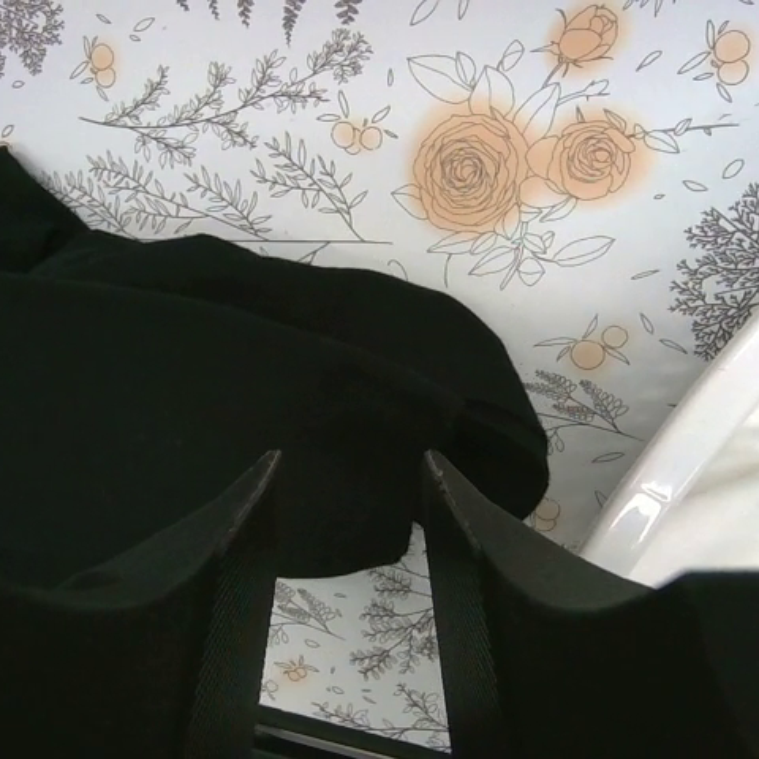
(1) Please find the distance between the white basket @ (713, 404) and the gripper's fingertips. Reply in plain English.
Solution: About 3.2 inches.
